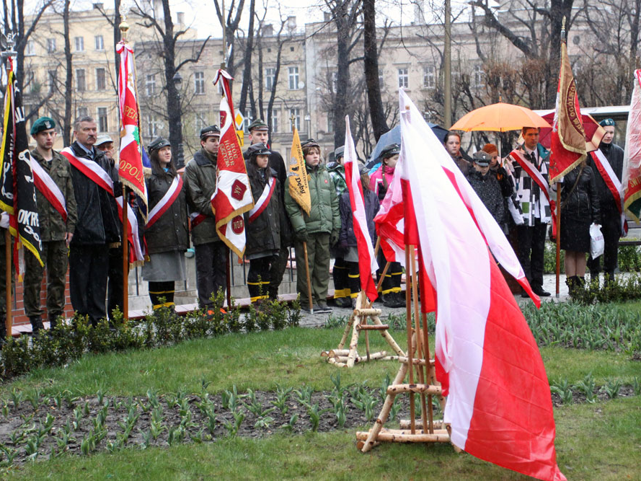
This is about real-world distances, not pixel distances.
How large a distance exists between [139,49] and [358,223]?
56.1 metres

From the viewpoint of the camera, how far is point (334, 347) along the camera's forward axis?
8376 mm

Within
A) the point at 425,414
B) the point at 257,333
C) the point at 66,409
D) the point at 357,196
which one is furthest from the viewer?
the point at 257,333

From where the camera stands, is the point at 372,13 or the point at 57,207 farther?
the point at 372,13

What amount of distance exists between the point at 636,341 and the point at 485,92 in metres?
24.6

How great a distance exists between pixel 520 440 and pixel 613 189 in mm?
8008

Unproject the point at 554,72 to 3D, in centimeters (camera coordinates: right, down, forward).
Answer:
(751, -539, 2718)

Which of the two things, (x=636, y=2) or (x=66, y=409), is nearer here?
(x=66, y=409)

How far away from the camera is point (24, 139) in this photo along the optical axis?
26.1 ft

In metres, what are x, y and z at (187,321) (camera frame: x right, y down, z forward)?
(-1.41, 0.86, 8.91)

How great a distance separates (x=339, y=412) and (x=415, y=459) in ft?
2.92

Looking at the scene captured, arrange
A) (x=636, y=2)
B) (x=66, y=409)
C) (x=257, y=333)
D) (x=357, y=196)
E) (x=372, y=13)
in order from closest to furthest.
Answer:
(x=66, y=409) → (x=357, y=196) → (x=257, y=333) → (x=372, y=13) → (x=636, y=2)

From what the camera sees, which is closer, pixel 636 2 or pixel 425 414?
pixel 425 414

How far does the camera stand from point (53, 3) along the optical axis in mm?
33972

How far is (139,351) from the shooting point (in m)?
8.31

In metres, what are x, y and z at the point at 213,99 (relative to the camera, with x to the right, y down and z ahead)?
(-8.34, -11.04, 66.08)

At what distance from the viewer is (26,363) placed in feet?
24.5

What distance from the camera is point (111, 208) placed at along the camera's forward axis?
30.8ft

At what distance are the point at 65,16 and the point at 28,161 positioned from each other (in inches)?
1127

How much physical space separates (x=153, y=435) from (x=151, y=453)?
299 mm

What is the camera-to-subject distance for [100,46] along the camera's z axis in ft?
243

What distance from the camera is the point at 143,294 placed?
1489 centimetres

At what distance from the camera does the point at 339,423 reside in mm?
5684
